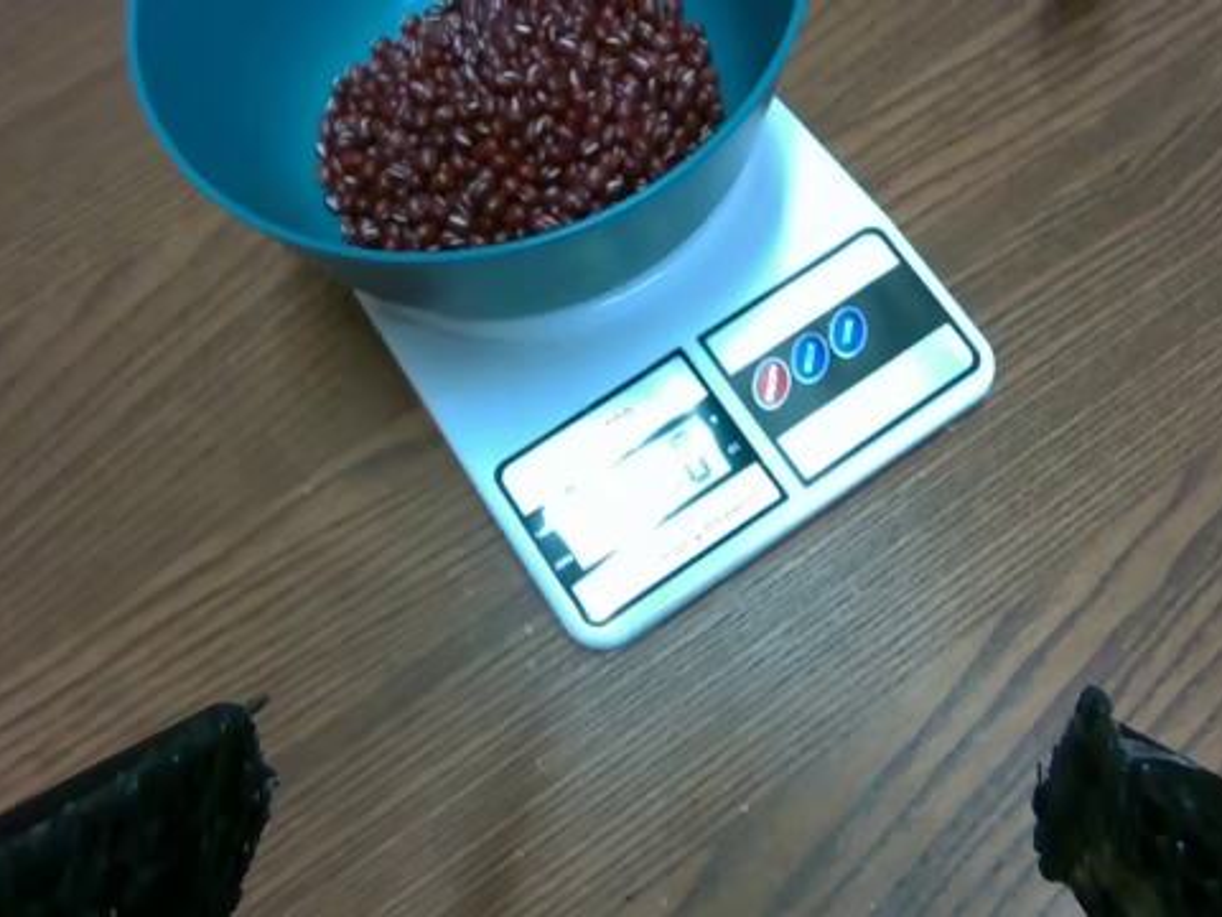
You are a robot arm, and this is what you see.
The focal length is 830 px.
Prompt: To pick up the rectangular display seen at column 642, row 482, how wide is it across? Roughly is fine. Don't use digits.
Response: Seven centimetres.

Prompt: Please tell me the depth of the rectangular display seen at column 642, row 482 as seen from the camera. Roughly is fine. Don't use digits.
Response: Twenty-four centimetres.

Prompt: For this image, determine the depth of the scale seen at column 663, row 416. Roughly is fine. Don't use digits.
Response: Twenty-five centimetres.

